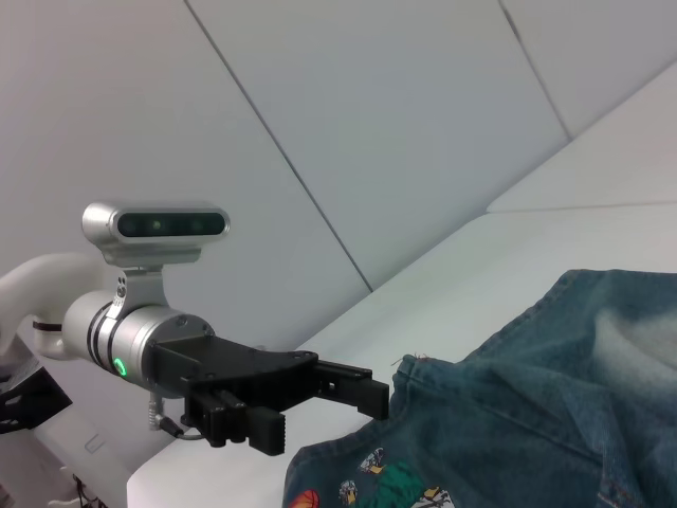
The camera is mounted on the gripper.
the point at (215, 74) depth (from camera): 31.9 inches
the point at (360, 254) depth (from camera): 35.2 inches
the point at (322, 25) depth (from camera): 33.4 inches
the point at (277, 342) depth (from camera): 34.0 inches
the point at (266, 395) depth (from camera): 14.2 inches
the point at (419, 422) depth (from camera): 19.1 inches
